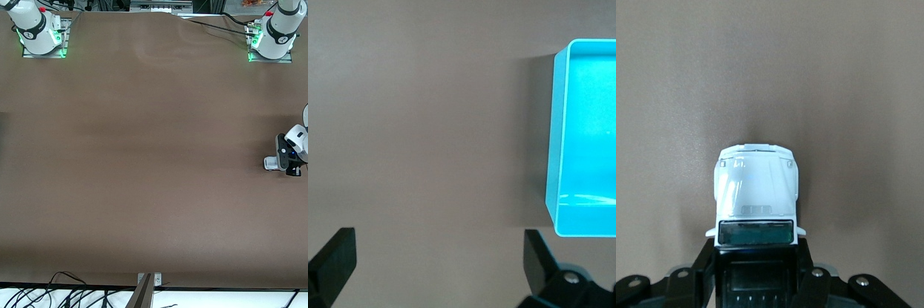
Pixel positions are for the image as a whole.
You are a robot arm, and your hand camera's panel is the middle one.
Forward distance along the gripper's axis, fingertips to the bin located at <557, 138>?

0.332m or so.

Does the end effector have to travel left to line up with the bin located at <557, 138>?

No

